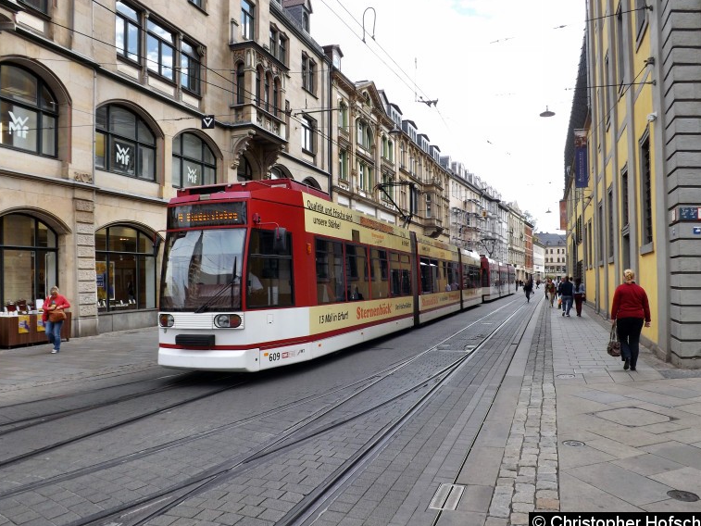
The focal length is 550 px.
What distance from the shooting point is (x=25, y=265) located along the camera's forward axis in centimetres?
1504

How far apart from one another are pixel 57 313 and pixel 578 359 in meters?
11.6

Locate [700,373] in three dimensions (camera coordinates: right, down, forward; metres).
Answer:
(5.53, 1.75, 8.62)

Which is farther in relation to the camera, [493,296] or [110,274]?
[493,296]

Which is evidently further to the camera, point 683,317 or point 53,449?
point 683,317

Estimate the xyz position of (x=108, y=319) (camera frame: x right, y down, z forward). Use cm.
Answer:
(-755, 175, 1723)

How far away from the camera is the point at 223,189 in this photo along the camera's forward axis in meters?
9.25

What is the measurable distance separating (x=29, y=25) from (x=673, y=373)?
16999 millimetres

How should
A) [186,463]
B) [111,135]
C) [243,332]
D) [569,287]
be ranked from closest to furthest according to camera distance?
[186,463], [243,332], [111,135], [569,287]

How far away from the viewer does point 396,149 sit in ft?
159

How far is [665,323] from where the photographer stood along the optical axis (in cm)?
998

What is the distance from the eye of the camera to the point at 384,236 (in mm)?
14866

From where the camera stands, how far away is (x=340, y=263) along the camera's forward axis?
38.0 ft

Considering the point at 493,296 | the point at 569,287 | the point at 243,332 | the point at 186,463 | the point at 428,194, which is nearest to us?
the point at 186,463

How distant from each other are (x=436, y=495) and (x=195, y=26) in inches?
832

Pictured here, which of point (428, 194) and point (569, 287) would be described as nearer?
point (569, 287)

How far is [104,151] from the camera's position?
17330 mm

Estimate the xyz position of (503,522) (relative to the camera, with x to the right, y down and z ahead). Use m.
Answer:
(1.02, 1.74, 3.68)

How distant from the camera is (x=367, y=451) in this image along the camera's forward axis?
5.37 meters

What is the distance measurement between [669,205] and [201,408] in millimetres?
8610

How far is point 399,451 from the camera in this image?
5.40 meters

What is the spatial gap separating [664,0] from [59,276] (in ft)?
52.3

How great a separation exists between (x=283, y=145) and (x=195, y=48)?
5.45 metres
